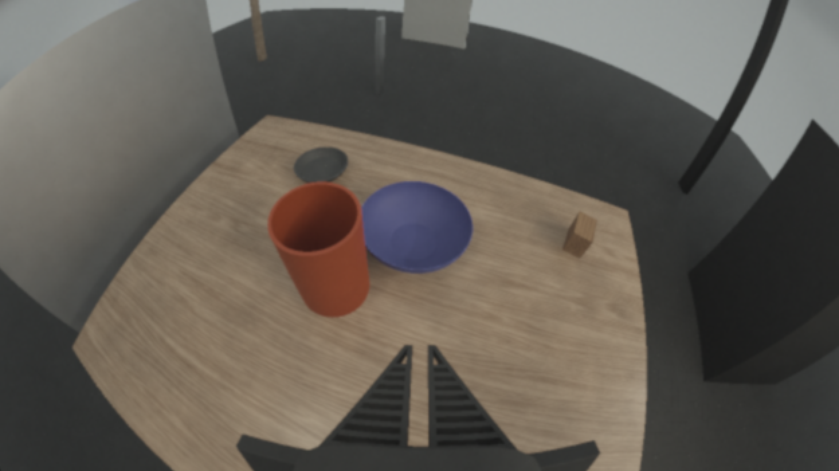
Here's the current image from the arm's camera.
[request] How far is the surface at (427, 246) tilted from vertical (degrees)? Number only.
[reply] 89
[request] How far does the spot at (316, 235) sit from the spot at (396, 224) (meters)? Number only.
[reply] 0.11
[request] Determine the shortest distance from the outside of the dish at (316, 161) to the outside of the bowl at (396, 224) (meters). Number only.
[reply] 0.08
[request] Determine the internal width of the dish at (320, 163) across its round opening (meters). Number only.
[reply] 0.08
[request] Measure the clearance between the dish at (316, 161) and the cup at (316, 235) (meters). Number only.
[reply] 0.11
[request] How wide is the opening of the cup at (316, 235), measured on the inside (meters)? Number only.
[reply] 0.07
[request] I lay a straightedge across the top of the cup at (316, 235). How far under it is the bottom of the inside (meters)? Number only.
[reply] 0.11
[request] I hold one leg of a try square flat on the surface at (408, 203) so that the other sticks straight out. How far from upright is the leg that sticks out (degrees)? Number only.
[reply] 40
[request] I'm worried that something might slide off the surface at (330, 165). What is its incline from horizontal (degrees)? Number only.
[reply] 2
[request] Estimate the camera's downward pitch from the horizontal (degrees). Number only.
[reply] 52
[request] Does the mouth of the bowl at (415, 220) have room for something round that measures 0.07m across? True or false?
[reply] true
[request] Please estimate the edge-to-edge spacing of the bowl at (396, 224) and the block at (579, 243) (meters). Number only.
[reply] 0.13
